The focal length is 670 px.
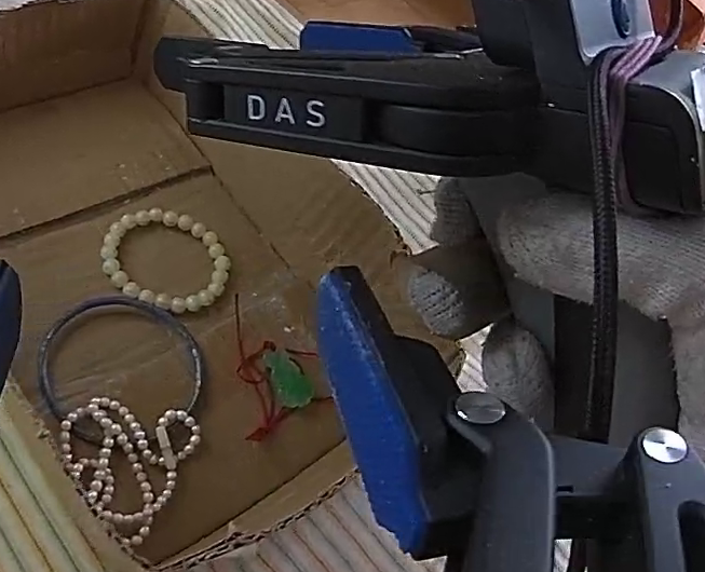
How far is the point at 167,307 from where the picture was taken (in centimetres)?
29.5

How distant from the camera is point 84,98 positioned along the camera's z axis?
33.6 centimetres

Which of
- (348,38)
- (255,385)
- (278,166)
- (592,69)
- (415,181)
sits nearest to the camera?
(592,69)

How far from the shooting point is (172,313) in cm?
29.6

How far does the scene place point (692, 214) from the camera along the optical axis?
126 millimetres

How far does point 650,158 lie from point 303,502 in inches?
6.19

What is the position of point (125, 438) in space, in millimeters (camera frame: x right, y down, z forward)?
(-85, 63, 249)

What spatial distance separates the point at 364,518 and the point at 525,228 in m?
0.186

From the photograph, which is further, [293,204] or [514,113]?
[293,204]

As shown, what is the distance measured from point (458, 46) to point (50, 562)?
0.236 m

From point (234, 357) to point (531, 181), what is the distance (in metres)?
0.182

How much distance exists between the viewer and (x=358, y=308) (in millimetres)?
110

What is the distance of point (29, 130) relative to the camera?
0.309 m

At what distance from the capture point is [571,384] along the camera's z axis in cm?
18.0

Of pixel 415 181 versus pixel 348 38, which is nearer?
pixel 348 38

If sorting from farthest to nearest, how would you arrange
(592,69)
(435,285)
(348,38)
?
(348,38), (435,285), (592,69)

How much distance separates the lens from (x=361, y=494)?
295 millimetres

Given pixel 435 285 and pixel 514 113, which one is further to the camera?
pixel 435 285

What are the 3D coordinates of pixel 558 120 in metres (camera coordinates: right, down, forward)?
(0.044, -0.031, 0.131)

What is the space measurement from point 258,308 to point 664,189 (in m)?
0.225

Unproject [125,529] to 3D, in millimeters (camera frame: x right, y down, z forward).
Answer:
(-79, 98, 236)

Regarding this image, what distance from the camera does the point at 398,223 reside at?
1.316ft

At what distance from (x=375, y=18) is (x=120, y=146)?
97.6 centimetres
